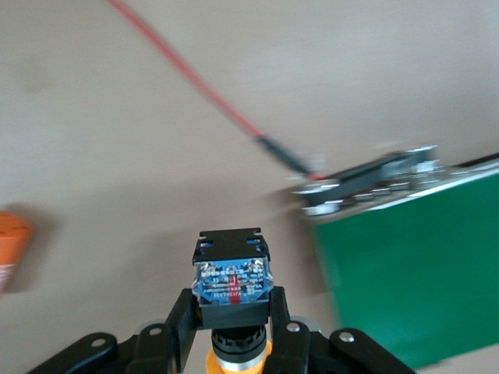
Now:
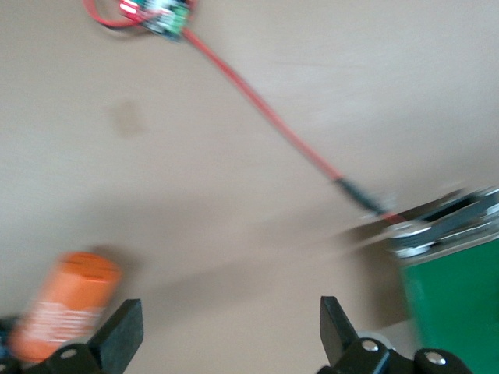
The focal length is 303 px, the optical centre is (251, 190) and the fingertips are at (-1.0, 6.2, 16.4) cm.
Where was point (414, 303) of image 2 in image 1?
[326, 264]
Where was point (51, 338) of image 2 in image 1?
out of view
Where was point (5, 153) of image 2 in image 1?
out of view
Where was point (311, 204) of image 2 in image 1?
[234, 163]
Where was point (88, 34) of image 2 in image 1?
out of view
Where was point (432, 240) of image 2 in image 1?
[341, 198]
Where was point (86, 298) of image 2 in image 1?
out of view
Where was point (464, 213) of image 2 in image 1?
[383, 169]
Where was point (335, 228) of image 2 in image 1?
[263, 189]
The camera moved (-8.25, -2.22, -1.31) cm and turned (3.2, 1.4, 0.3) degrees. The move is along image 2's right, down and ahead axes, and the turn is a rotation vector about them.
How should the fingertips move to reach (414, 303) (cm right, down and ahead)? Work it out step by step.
Match in image 1: (326, 264)
Lens distortion: small
With the camera's turn undone = (326, 264) rotated by (-3.2, -1.4, -0.3) degrees = (320, 281)
Disparity in x = 320 - 414 = -94 px
Pixels from centre = 320 - 251 = 69 px
Depth = (focal length * move right - pixels from centre * move ahead) / disparity = (303 * (-8.25) - 69 * (-1.31)) / (-94) = (-2499.75 - (-90.39)) / (-94) = -2409.36 / (-94) = 25.6 cm
Right of the camera ≈ 13.9 cm
Down from the camera ≈ 9.7 cm
From the fingertips = (right, down, depth) - fingertips = (13.9, 9.7, 25.6) - (-1.0, 6.2, 16.4) = (14.9, 3.5, 9.2) cm
Between the fingers? no
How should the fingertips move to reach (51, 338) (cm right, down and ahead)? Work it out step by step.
Match in image 1: out of view, so can't triangulate
Estimated depth ≈ 24.8 cm
Right of the camera ≈ -16.6 cm
Down from the camera ≈ 12.3 cm
From the fingertips = (right, down, depth) - fingertips = (-16.6, 12.3, 24.8) - (-1.0, 6.2, 16.4) = (-15.6, 6.1, 8.4) cm
Between the fingers? no
